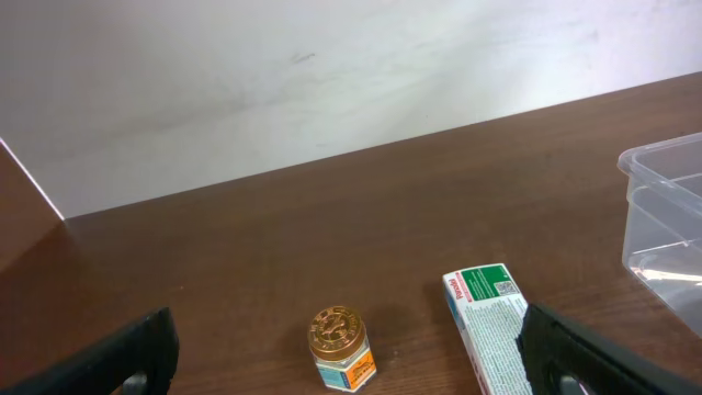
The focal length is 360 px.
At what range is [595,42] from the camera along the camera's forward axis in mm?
567

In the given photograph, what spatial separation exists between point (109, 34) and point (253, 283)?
448 millimetres

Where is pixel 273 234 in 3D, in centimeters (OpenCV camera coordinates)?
(-10.2, 4.6, 46.3)

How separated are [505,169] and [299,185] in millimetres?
303

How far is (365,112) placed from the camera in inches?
23.87

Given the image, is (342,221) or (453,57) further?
(453,57)

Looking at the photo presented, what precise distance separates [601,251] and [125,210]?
28.29 inches

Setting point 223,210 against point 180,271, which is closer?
point 180,271

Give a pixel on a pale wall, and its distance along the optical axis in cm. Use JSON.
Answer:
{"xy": [330, 77], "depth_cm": 57.4}

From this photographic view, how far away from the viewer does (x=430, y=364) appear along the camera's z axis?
26.1cm

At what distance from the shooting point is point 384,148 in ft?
2.031

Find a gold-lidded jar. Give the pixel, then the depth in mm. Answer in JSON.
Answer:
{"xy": [341, 346], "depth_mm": 233}

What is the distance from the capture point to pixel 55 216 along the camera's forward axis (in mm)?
663

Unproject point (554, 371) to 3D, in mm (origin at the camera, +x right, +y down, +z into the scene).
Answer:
(47, 40, 81)

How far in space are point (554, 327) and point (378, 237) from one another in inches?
12.88

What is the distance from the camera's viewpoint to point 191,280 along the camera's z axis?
1.365 feet

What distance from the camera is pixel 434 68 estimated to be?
0.576 meters

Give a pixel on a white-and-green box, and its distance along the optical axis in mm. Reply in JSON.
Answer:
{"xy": [488, 319], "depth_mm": 249}

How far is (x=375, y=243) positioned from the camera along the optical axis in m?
0.400

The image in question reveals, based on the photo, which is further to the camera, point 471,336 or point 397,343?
point 397,343
